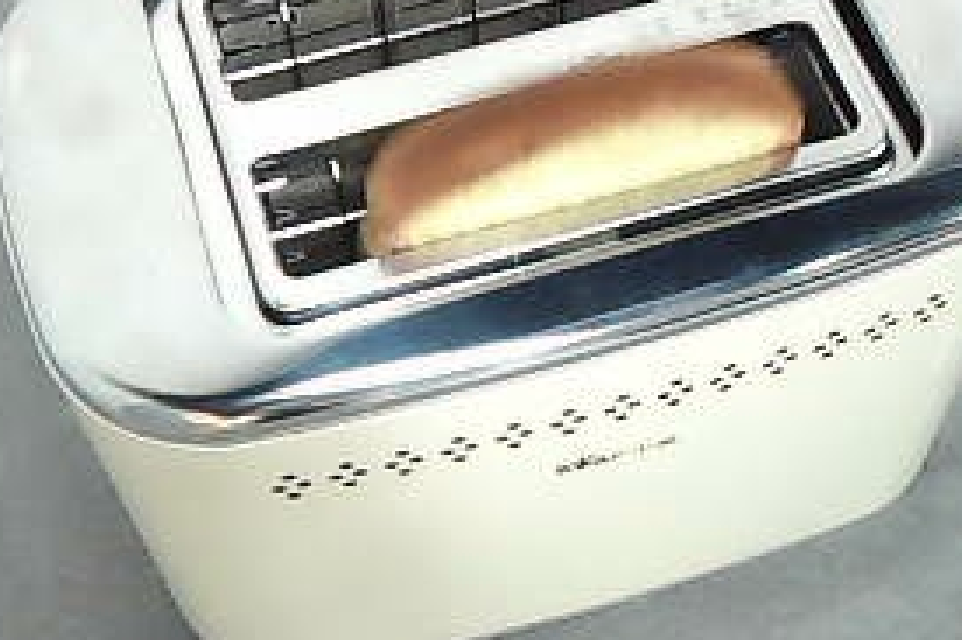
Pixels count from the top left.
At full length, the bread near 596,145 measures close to 10.5 centimeters.
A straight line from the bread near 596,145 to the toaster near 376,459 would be 8.7 centimeters long.
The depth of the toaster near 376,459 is 36.6 centimeters.
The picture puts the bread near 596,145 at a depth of 35.5 centimeters.
